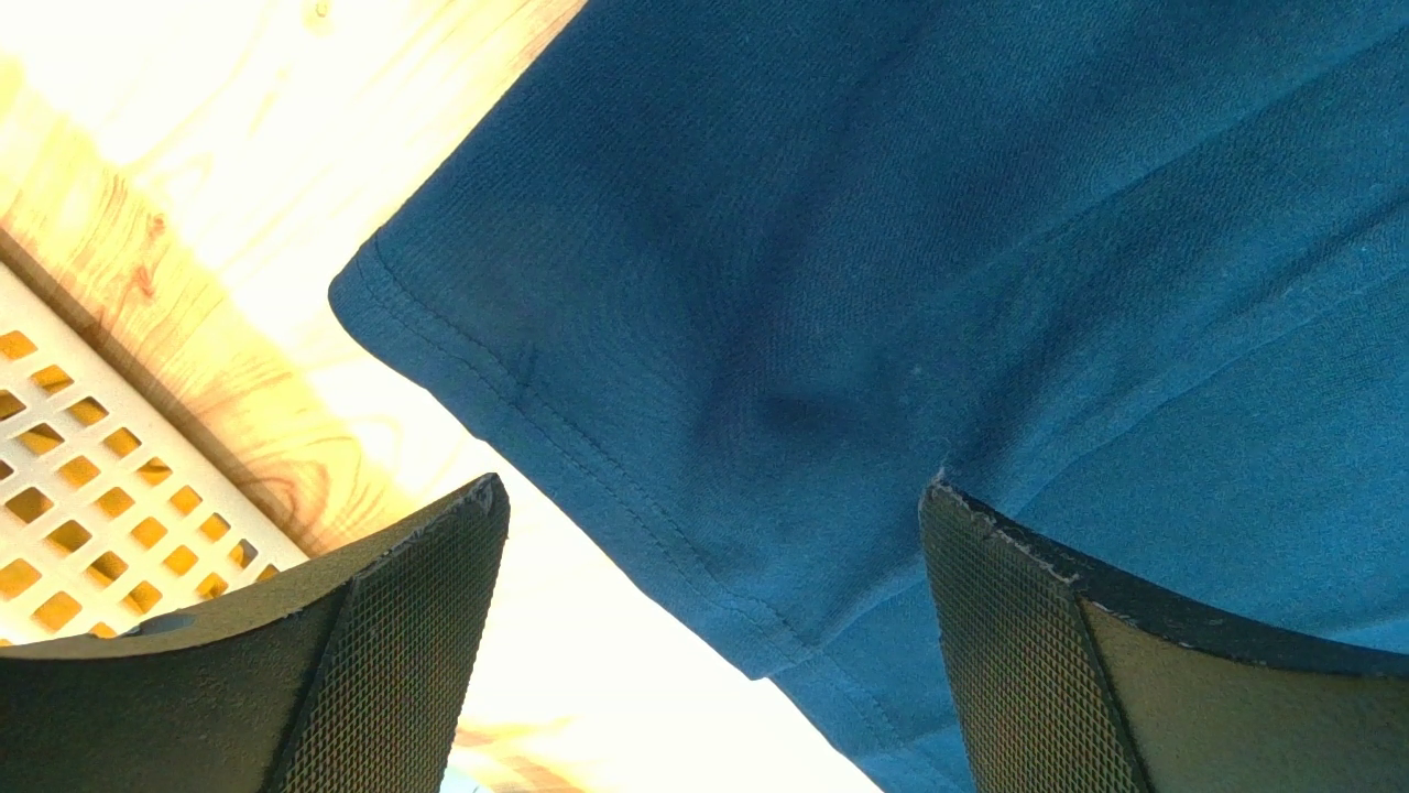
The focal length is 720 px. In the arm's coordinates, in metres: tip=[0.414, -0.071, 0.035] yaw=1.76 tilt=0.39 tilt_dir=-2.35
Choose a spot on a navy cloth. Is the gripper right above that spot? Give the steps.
Navy cloth: pixel (833, 246)
Where the gripper would land: (734, 434)
Offset right in the picture ≈ 0.018 m
Offset up in the picture ≈ 0.048 m
Picture right, in the arm's axes = (cos(yaw), sin(yaw)) = (cos(1.76), sin(1.76)) = (-0.188, 0.982)
Picture up, in the arm's axes = (-sin(yaw), cos(yaw)) = (-0.982, -0.188)
Move = offset right · picture right + offset up · picture up = 0.018 · (-0.188, 0.982) + 0.048 · (-0.982, -0.188) = (-0.051, 0.009) m
Goal = tip + move = (0.414, -0.071) + (-0.051, 0.009) = (0.363, -0.062) m
Distance to move = √((-0.051)² + 0.009²) = 0.052 m
Lined up (within 0.02 m)? 0.052 ≥ 0.02, so no
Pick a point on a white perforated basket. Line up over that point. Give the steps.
White perforated basket: pixel (134, 535)
Where the gripper would land: (734, 434)
Offset right in the picture ≈ -0.144 m
Offset up in the picture ≈ -0.026 m
Picture right, in the arm's axes = (cos(yaw), sin(yaw)) = (cos(1.76), sin(1.76)) = (-0.188, 0.982)
Picture up, in the arm's axes = (-sin(yaw), cos(yaw)) = (-0.982, -0.188)
Move = offset right · picture right + offset up · picture up = -0.144 · (-0.188, 0.982) + (-0.026) · (-0.982, -0.188) = (0.053, -0.137) m
Goal = tip + move = (0.414, -0.071) + (0.053, -0.137) = (0.467, -0.208) m
Distance to move = √(0.053² + (-0.137)²) = 0.147 m
Lined up already (within 0.02 m)? 0.147 ≥ 0.02, so no
